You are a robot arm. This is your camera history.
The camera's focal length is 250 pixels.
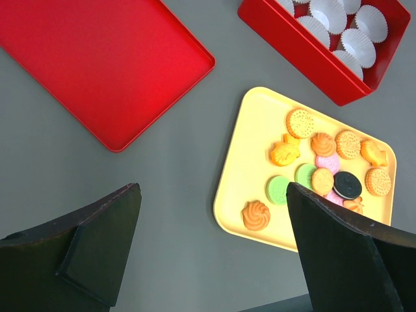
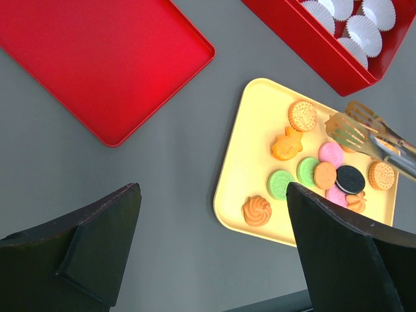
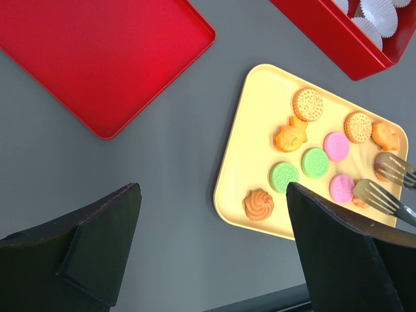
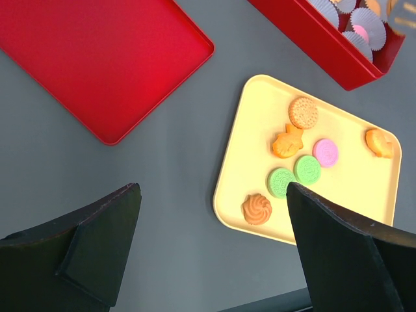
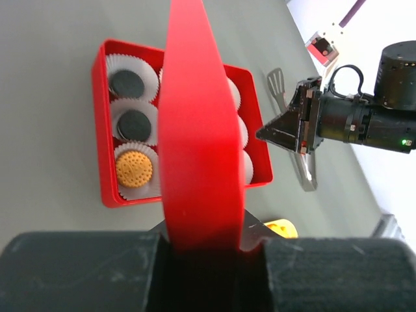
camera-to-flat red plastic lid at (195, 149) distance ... 51 mm
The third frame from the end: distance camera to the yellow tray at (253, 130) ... 345 mm
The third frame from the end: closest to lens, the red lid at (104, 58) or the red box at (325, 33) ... the red lid
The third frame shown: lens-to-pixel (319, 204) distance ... 105 mm
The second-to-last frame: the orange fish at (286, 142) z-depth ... 357 mm
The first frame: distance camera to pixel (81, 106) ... 316 mm
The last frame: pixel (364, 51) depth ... 646 mm
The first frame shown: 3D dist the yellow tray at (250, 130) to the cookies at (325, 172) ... 134 mm
